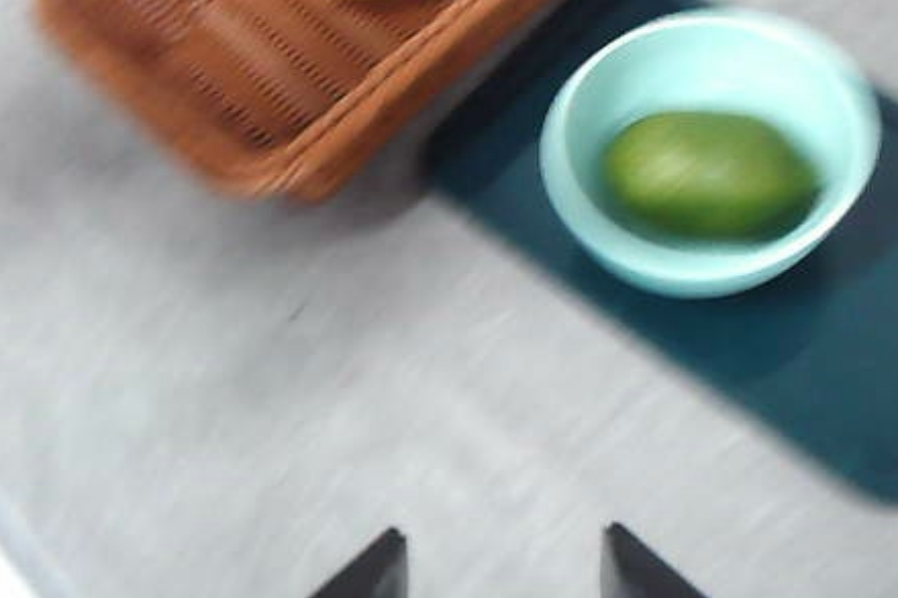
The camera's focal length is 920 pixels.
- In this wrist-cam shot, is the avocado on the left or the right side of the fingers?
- right
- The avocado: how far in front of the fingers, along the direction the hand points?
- 24.6 cm
